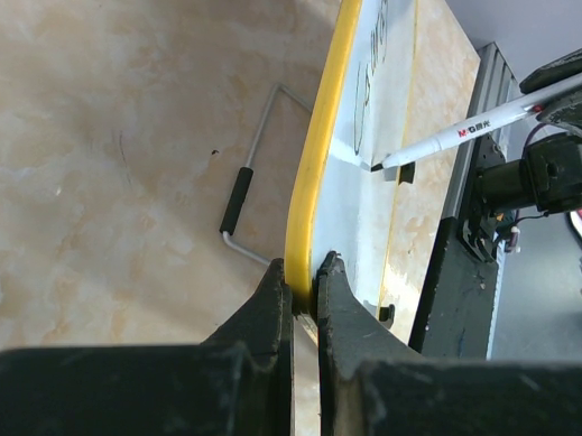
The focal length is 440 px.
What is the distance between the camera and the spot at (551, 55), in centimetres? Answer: The spot at (551, 55) sits about 71.5 cm away.
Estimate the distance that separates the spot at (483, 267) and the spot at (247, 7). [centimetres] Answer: Approximately 40.8 cm.
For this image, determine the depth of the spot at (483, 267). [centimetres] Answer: Somewhere near 54.1 cm.
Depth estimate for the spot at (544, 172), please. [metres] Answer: 0.480 m.
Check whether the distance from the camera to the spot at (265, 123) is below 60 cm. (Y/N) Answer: Y.
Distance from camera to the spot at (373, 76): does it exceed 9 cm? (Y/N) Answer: Y.
